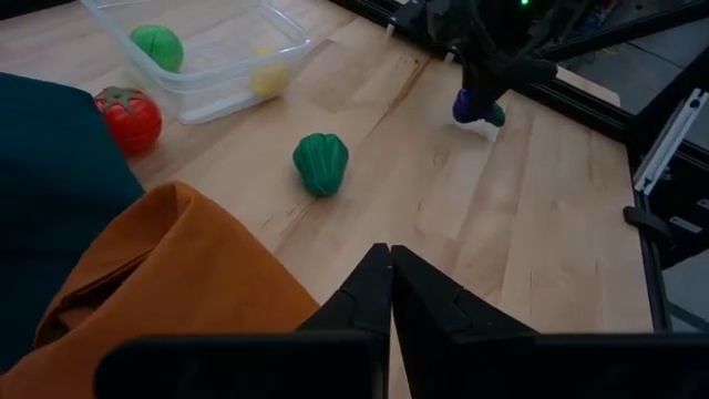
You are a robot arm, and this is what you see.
Nudging the red tomato near (129,110) sideways with fingers on its left side in the camera's view: away from the gripper or toward the gripper?
Answer: Toward the gripper
In a selfie-style mirrored version of this photo, is the orange cloth near (175,275) on the left side?
Answer: No
The orange cloth near (175,275) would end up on which side, right or left, if the picture were turned through 180°?
Answer: Right
